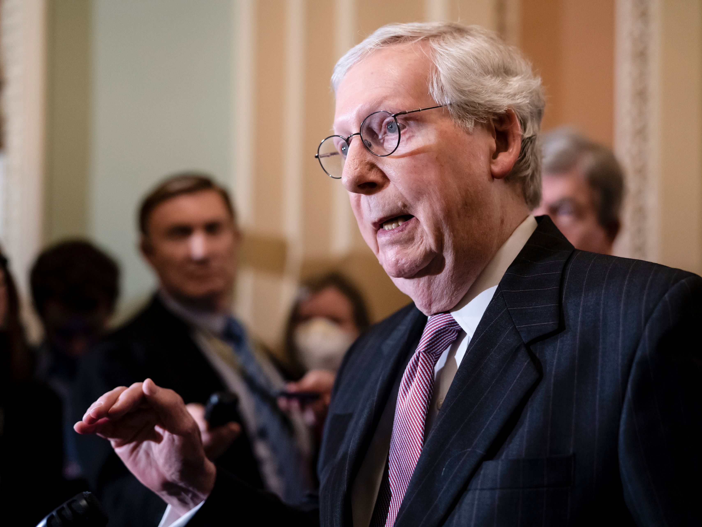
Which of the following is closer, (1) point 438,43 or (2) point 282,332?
(1) point 438,43

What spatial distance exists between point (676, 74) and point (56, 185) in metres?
3.07

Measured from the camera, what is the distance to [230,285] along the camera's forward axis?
282 centimetres

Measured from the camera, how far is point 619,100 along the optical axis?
314 cm

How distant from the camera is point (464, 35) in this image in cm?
125

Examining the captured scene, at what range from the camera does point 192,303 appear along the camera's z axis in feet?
8.87

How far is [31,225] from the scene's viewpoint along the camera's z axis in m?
3.19

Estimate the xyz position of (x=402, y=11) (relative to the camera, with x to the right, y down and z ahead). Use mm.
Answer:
(264, -1290, 3330)

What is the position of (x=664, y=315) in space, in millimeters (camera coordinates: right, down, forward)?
(438, 73, 910)

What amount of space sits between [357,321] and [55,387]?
4.58 feet

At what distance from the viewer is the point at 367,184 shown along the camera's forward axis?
120cm

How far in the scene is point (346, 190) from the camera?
1.22 meters

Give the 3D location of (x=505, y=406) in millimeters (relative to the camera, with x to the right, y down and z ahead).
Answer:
(236, 219, 996)

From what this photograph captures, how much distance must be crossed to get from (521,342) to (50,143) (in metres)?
2.96

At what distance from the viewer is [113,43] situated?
11.3ft

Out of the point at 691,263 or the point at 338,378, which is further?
the point at 691,263

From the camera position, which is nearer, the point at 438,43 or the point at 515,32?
the point at 438,43

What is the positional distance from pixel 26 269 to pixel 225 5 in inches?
68.3

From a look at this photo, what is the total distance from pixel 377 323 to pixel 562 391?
2.25 ft

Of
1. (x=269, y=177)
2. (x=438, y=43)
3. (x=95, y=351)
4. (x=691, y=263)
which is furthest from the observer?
(x=269, y=177)

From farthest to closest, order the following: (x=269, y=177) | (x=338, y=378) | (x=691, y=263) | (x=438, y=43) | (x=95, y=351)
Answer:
(x=269, y=177)
(x=691, y=263)
(x=95, y=351)
(x=338, y=378)
(x=438, y=43)

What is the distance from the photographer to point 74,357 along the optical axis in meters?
2.87

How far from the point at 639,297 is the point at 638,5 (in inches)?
105
